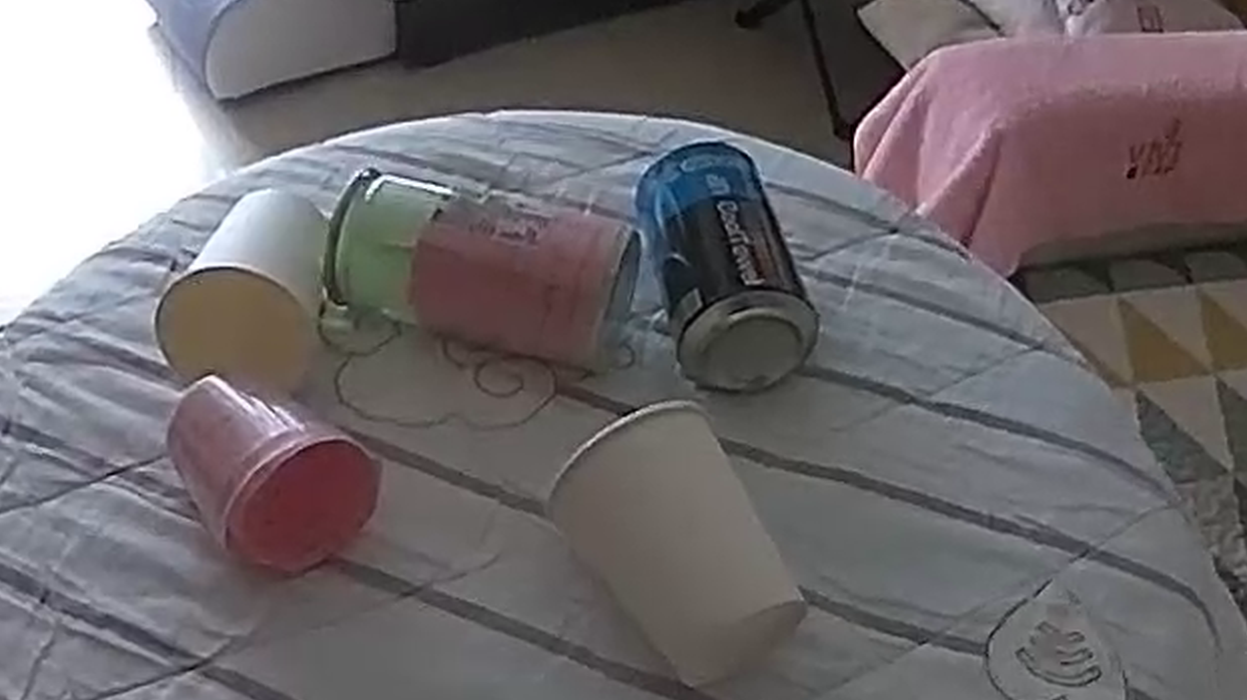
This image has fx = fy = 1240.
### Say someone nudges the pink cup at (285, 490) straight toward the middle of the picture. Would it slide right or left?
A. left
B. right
B

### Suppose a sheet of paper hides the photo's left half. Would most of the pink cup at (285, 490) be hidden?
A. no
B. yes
B

